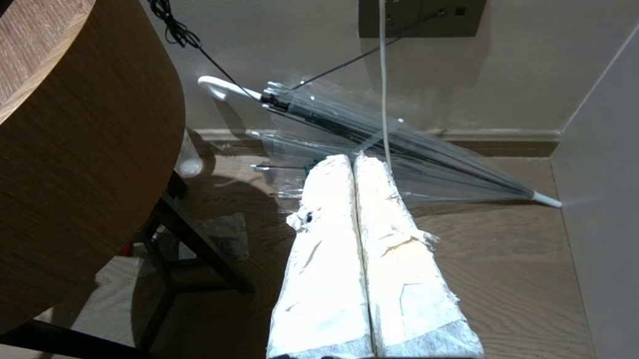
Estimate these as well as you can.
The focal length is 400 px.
I'm trying to tell which is farther from the camera, point <615, 105> or point <238, 163>.
A. point <238, 163> B. point <615, 105>
A
What is the depth value of point <412, 136>?
A. 717 millimetres B. 1110 millimetres C. 1718 millimetres
A
Estimate the camera's range to point <397, 139>.
A. 5879 millimetres B. 2912 millimetres C. 1442 millimetres D. 714 millimetres
D
Identify whichever of point <141, 138> and point <67, 51> lies farther from the camera.
A. point <141, 138> B. point <67, 51>
A
Estimate the distance that separates point <238, 163> and point <67, 51>.
A. 136 millimetres B. 629 millimetres C. 226 millimetres D. 377 millimetres
B
How far off is point <364, 45> from whoever took this picture?
A. 1298 millimetres B. 632 millimetres C. 2666 millimetres
B
